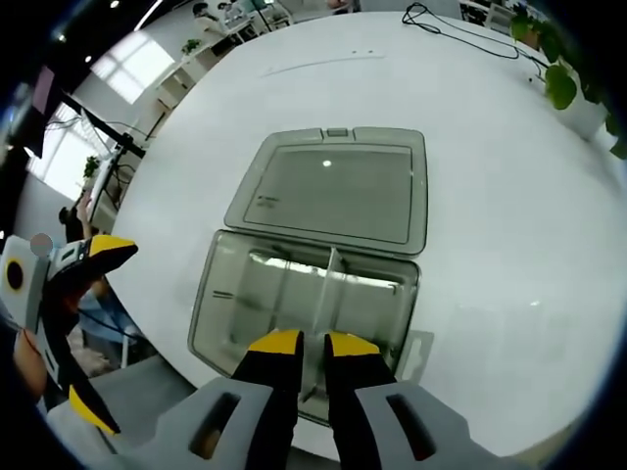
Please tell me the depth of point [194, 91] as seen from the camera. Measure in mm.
Point [194, 91] sits about 534 mm away.

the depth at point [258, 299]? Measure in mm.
Close to 181 mm.

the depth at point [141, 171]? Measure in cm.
Approximately 44.2 cm.

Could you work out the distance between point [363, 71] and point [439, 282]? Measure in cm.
Roughly 32.0 cm in a straight line.

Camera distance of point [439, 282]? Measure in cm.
Close to 13.6 cm.

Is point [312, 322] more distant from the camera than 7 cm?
yes

